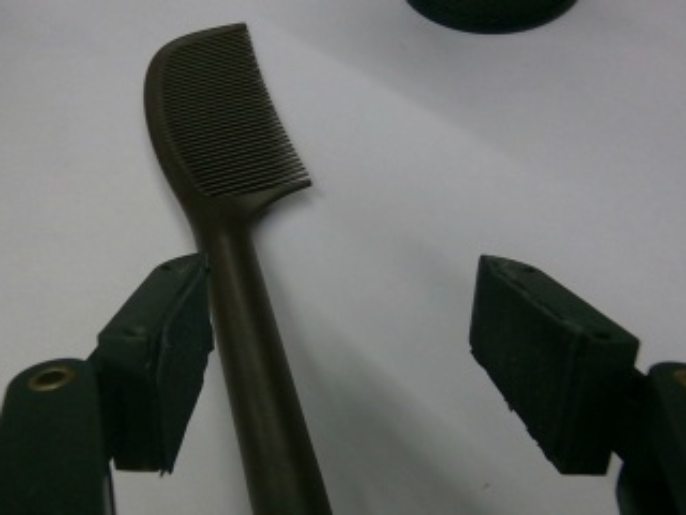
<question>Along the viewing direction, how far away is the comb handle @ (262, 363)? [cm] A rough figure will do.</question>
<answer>13</answer>
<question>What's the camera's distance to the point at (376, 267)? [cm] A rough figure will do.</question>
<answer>16</answer>
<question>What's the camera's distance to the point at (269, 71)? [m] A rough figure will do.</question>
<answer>0.20</answer>
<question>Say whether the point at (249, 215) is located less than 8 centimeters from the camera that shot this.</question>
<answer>no</answer>
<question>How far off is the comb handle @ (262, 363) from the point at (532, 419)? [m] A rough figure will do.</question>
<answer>0.08</answer>
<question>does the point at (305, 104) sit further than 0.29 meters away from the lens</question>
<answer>no</answer>
